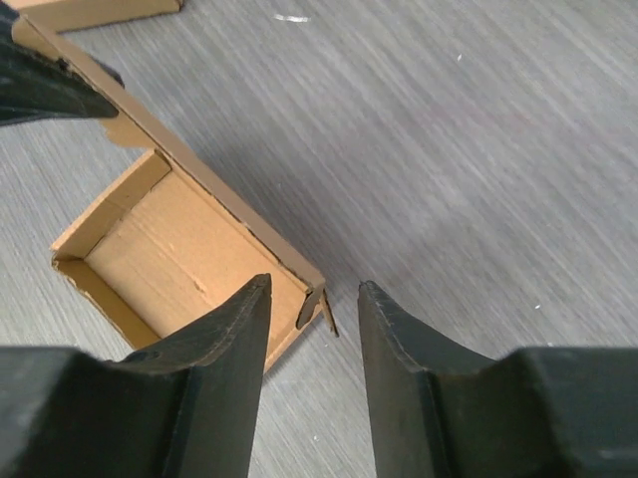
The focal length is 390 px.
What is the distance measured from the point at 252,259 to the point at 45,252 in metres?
0.158

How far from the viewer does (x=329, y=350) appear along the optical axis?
0.229m

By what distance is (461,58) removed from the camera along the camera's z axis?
23.4 cm

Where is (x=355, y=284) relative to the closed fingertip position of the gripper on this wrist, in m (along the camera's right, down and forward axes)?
(0.023, 0.009, 0.082)

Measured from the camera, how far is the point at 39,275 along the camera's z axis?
27.3cm

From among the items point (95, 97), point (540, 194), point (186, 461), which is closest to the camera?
point (186, 461)

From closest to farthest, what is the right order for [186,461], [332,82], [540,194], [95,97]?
[186,461] < [95,97] < [540,194] < [332,82]

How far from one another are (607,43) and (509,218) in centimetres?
11.4

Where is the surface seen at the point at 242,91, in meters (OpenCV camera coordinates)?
(-0.052, -0.098, 0.259)

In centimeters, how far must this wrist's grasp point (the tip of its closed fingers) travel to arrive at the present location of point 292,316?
8.9

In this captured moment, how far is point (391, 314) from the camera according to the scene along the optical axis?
10.4cm

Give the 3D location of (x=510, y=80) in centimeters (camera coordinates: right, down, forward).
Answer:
(11.2, -9.3, 22.7)

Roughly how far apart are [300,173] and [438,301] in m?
0.113

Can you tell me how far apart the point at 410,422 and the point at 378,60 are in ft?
0.758

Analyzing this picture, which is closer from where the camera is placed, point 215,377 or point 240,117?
point 215,377

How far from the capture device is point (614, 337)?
202 millimetres

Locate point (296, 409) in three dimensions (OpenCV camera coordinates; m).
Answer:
(-0.014, 0.101, 0.229)

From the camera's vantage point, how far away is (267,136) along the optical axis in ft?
0.827

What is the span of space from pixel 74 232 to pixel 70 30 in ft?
0.542

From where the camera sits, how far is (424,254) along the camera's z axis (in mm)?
225

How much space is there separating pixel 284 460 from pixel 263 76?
0.240 meters

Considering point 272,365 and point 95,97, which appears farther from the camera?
point 272,365

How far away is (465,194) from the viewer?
0.738 feet

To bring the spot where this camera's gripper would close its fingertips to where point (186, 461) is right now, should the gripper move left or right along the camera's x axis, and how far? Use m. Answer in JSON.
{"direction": "left", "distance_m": 0.020}

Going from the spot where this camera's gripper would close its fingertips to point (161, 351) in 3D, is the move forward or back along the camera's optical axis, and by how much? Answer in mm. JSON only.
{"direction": "back", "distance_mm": 72}

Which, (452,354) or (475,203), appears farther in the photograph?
(475,203)

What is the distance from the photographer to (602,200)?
0.211 meters
